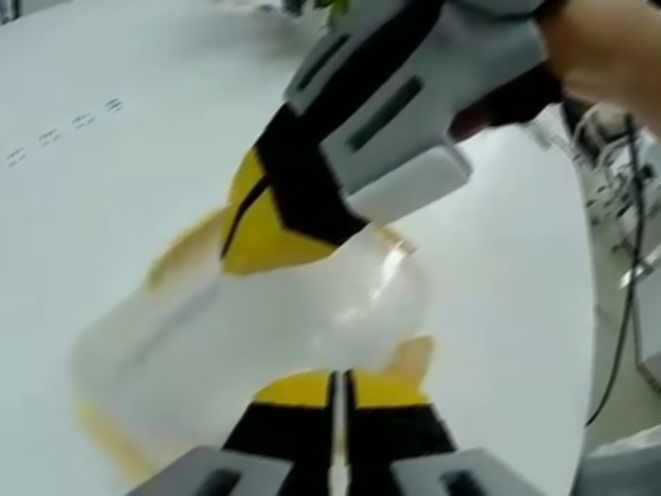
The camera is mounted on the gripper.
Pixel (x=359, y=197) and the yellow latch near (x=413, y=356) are 182 millimeters apart.
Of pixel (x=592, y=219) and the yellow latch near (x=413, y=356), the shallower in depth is the yellow latch near (x=413, y=356).
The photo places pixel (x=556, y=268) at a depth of 350 millimeters.
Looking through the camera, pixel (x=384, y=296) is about 252 millimeters away.
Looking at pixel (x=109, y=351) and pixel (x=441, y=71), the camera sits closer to pixel (x=441, y=71).
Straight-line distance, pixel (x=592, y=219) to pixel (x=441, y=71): 3199 millimeters.
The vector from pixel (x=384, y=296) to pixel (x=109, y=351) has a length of 199 millimeters.
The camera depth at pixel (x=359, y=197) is 80 millimeters.
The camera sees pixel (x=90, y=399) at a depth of 142 millimeters.
